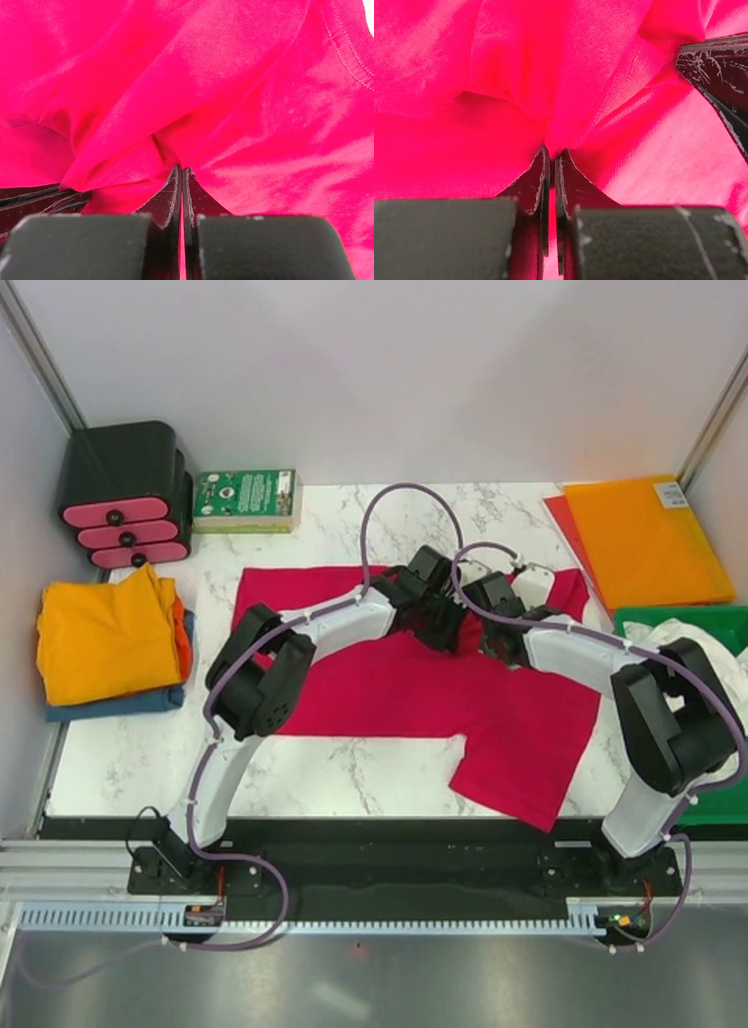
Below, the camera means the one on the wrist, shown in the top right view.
Input: How far must the fingertips go to be at the red t-shirt @ (437, 43) in centimetres?
Output: About 7.9 centimeters straight-line.
